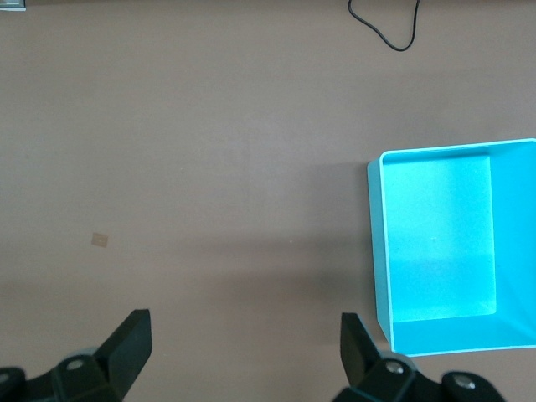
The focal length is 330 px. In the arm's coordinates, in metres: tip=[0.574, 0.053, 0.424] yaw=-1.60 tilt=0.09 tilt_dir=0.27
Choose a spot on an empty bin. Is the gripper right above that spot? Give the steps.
Empty bin: pixel (378, 250)
Where the gripper would land: (268, 228)
Gap right in the image: about 0.184 m
Gap up in the image: about -0.034 m
Image right, in the arm's axes = (cos(yaw), sin(yaw)) = (cos(-1.60), sin(-1.60)) = (-0.029, -1.000)
Image up, in the arm's axes = (-sin(yaw), cos(yaw)) = (1.000, -0.029)
Move = gap right * image right + gap up * image up = 0.184 * (-0.029, -1.000) + (-0.034) * (1.000, -0.029) = (-0.039, -0.183) m
New position = tip + move = (0.574, 0.053) + (-0.039, -0.183) = (0.535, -0.130) m
Length of the move = sqrt((-0.039)^2 + (-0.183)^2) = 0.187 m
Lined up (within 0.02 m)? 0.187 >= 0.02, so no
